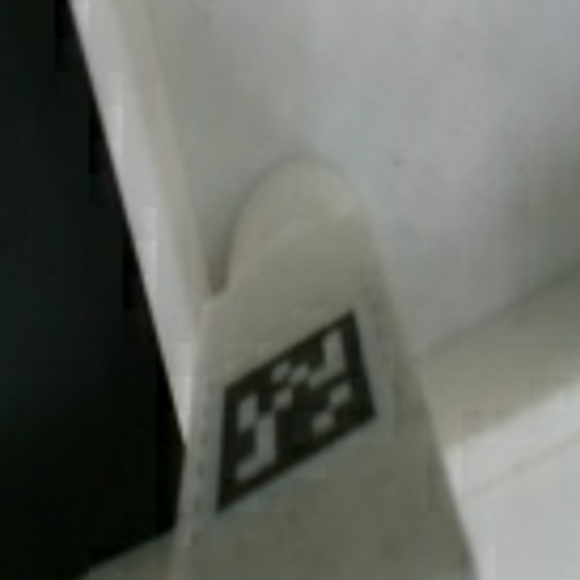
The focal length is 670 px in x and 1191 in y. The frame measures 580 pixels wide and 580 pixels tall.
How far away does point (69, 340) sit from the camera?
0.151m

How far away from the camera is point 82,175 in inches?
5.68

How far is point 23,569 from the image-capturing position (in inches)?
6.38

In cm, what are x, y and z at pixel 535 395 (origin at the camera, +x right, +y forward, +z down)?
(4.9, 13.2, 1.2)

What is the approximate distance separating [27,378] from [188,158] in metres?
0.048

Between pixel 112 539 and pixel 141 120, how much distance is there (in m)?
0.071

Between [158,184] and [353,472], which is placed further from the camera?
[158,184]

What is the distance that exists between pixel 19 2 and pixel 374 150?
0.075 metres

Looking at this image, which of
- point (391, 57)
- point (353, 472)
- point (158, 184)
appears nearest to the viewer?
point (353, 472)

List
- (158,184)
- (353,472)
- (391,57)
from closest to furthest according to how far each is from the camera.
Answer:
(353,472) → (158,184) → (391,57)

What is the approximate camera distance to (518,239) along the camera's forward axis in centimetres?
15.1

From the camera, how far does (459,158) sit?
14.6cm

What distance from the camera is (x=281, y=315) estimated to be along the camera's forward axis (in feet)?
0.356

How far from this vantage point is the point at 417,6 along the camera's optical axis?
14.0cm

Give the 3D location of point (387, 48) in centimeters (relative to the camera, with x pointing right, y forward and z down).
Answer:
(2.1, 14.1, -2.9)

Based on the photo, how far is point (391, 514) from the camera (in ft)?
0.218

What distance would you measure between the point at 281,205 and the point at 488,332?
51mm

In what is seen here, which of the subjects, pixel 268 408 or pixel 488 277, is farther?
pixel 488 277

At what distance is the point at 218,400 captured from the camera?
9.8 cm

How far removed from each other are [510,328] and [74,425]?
0.330 feet

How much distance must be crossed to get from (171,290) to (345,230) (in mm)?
32

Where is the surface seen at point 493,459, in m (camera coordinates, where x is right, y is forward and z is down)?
(0.040, 0.132, 0.019)
